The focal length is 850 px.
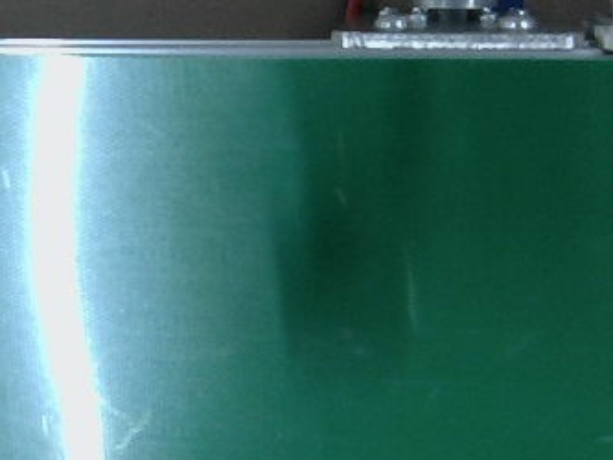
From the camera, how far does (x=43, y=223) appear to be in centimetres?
18.8

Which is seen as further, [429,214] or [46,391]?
[46,391]

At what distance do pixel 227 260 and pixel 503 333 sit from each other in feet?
0.200

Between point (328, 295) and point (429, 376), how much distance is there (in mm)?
28

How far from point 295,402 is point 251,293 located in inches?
1.07

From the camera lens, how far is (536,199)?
0.565 feet

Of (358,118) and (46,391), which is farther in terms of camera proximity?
(46,391)

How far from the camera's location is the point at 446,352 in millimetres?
185

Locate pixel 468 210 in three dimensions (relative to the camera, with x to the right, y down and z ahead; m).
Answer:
(0.033, -0.004, 0.175)

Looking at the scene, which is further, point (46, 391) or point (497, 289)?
point (46, 391)

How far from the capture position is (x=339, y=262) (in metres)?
0.182

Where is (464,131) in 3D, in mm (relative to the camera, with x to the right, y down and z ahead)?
(32, -20, 170)

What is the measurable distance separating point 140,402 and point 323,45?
91 mm

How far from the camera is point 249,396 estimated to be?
19.4cm

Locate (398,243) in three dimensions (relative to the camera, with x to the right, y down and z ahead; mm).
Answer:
(19, 3, 179)

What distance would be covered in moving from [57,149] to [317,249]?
6.0cm

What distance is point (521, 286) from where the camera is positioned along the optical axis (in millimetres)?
178

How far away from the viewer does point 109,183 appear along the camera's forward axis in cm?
18.3

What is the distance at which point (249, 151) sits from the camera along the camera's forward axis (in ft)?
0.582

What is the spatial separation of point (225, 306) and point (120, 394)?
34 millimetres

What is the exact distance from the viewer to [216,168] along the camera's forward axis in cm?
17.9
